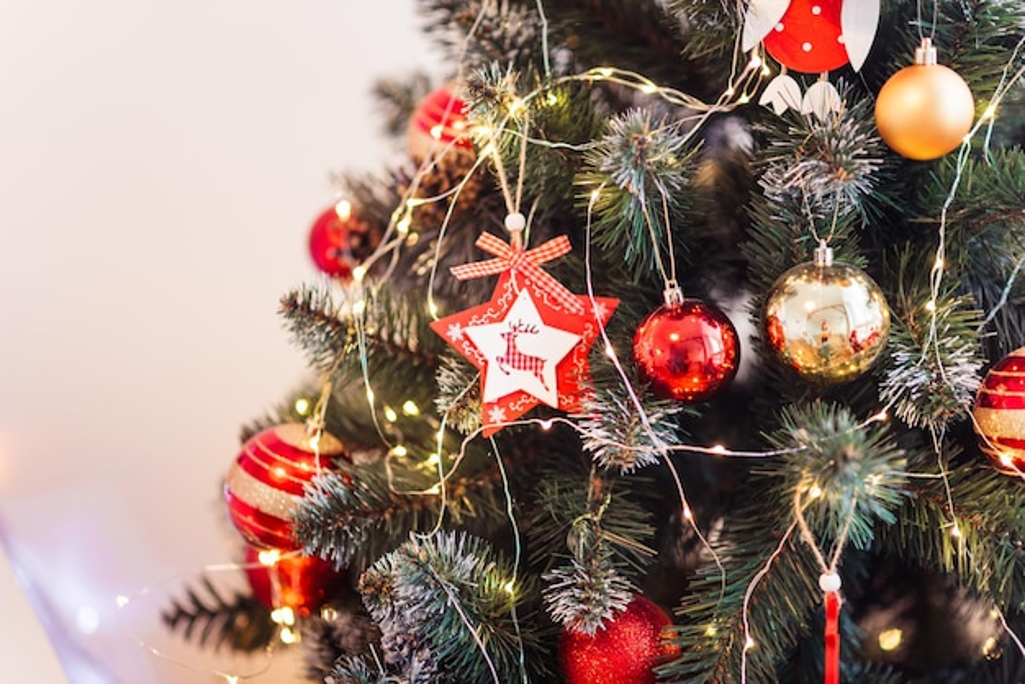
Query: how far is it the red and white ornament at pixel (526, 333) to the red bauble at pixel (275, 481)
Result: about 17.1 centimetres
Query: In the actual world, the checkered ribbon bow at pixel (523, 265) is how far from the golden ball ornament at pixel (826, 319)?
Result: about 15.9 centimetres
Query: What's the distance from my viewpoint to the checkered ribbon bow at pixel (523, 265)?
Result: about 72.8 centimetres
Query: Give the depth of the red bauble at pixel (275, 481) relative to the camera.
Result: about 79.3 centimetres
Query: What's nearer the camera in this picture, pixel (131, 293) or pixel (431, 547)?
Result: pixel (431, 547)
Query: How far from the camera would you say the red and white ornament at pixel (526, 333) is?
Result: about 72.8 centimetres
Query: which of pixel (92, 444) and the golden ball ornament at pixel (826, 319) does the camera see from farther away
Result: pixel (92, 444)
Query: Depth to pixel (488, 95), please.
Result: about 70.6 centimetres
